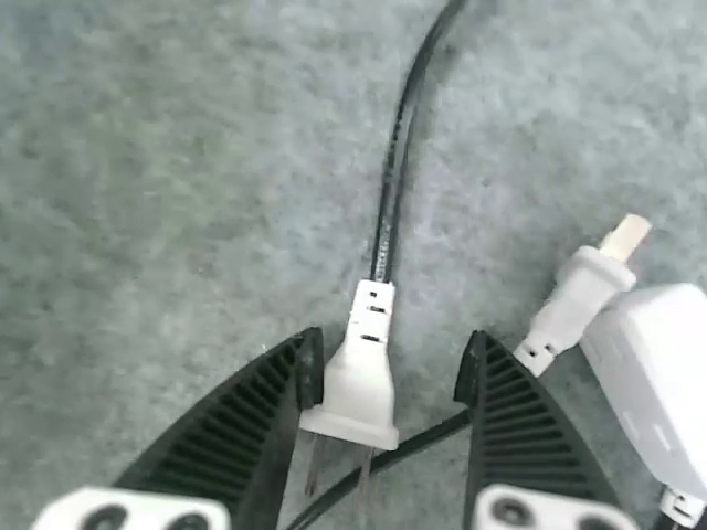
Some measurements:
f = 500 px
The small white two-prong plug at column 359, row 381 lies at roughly 13.3cm from the camera.
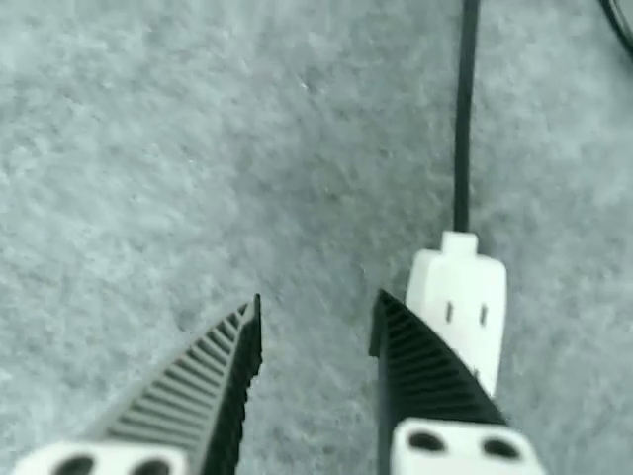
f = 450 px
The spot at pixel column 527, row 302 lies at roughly 16.5cm from the camera.
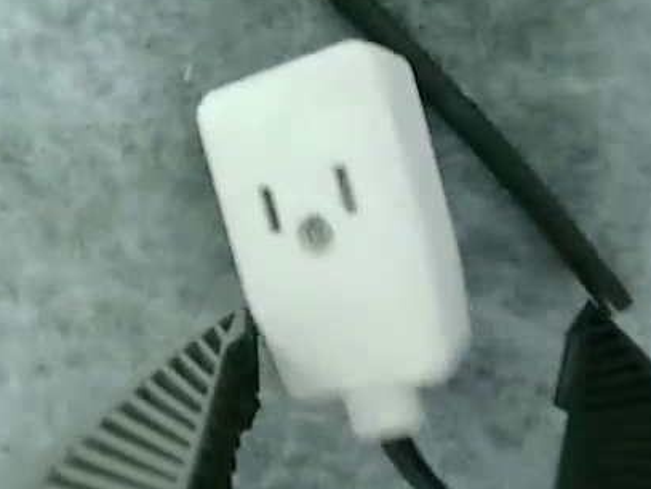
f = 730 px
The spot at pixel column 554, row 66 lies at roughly 12.2cm from the camera.
